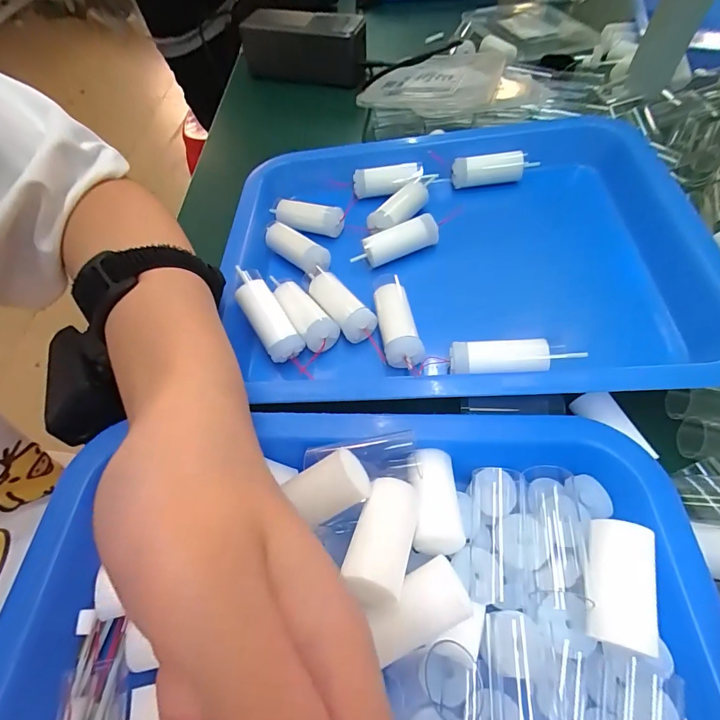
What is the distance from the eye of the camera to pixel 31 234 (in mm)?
221

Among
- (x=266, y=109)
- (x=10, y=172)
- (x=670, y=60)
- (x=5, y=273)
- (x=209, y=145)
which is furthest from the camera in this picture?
(x=209, y=145)

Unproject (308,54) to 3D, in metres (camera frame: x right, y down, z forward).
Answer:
(-0.055, -0.326, 0.423)

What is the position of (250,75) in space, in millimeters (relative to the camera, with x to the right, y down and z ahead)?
(-130, -340, 473)

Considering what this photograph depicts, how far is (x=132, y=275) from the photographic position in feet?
0.596

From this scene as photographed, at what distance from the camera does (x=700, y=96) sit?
1.230ft

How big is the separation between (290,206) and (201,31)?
718 millimetres

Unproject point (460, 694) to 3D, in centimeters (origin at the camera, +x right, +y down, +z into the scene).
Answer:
(3.8, 12.7, 15.0)

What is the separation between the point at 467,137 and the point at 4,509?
436 millimetres

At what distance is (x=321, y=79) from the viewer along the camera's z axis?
44.2 cm

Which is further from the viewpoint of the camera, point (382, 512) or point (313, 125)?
point (313, 125)

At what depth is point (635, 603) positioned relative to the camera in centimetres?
13.6

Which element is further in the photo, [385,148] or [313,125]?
[313,125]

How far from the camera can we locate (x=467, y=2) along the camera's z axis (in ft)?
1.798

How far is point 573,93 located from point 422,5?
0.313 meters

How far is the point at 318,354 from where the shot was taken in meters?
0.235

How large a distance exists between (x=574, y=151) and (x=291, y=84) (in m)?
0.336

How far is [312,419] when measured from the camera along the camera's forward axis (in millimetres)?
188

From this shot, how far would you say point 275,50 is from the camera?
1.424ft

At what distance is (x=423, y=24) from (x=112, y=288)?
666 mm

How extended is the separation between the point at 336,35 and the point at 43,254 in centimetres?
36.3

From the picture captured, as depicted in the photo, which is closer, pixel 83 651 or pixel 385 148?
pixel 83 651

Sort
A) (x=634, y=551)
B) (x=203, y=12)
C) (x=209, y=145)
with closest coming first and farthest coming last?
(x=634, y=551) → (x=209, y=145) → (x=203, y=12)
